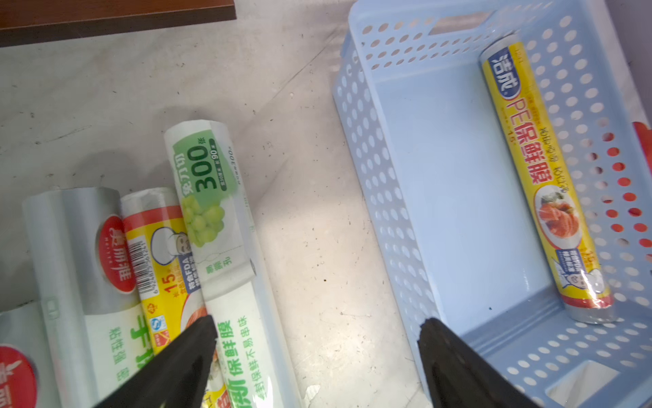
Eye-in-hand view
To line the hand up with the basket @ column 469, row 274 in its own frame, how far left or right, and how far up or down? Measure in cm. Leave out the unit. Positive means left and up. -16, -9
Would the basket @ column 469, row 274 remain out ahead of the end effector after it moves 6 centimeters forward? Yep.
